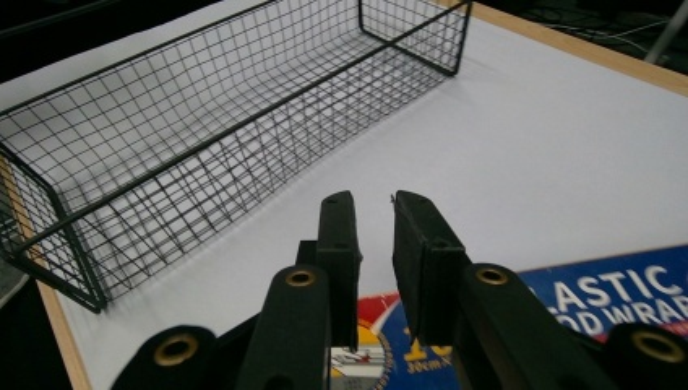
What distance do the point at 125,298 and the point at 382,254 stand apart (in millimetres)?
175

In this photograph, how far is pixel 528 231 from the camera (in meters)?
0.251

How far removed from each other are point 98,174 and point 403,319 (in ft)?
0.945

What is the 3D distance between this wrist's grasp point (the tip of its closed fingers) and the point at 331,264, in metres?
0.040

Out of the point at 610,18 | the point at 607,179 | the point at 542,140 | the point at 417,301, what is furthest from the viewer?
the point at 610,18

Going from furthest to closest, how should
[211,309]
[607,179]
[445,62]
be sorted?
1. [445,62]
2. [607,179]
3. [211,309]

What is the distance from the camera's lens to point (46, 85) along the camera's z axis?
39.3 centimetres

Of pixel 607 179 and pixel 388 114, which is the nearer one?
pixel 607 179

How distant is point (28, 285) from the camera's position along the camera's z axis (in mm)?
252

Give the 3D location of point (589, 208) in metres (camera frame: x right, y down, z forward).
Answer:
(0.182, 0.010, 0.259)

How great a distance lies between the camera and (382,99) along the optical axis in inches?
13.67

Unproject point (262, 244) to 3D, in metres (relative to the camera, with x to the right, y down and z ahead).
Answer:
(-0.059, 0.036, 0.256)

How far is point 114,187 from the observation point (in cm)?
29.3

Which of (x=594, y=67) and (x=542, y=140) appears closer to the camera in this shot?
(x=542, y=140)

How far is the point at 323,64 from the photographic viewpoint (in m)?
0.394

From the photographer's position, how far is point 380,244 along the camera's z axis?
0.251 m

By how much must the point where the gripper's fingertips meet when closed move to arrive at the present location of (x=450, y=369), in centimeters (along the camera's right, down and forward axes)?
(3.7, 6.9, 3.9)

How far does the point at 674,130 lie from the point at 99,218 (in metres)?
0.482

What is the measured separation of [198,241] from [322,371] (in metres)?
0.235

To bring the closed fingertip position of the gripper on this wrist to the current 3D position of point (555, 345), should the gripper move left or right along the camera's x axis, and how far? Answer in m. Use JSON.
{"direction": "right", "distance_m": 0.023}

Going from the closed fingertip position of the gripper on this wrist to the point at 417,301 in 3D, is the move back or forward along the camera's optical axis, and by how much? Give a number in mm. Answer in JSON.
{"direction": "back", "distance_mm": 33}

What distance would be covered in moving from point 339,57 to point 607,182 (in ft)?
0.939

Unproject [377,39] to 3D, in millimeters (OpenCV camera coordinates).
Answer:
(40, -184, 419)

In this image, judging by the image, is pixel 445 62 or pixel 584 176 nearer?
pixel 584 176

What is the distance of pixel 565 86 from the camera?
0.345 meters

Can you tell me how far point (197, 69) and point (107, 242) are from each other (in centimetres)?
23.0

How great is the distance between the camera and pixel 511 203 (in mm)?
266
